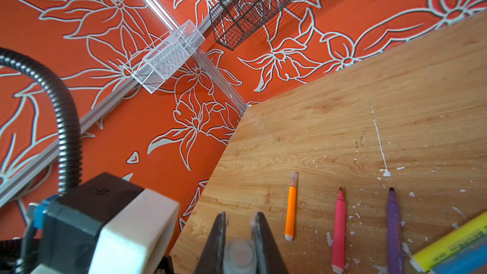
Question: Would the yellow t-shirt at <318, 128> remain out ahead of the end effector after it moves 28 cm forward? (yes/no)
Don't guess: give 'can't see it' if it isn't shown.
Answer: can't see it

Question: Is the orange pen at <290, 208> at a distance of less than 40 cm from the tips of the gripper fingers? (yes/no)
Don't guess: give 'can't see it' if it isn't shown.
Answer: yes

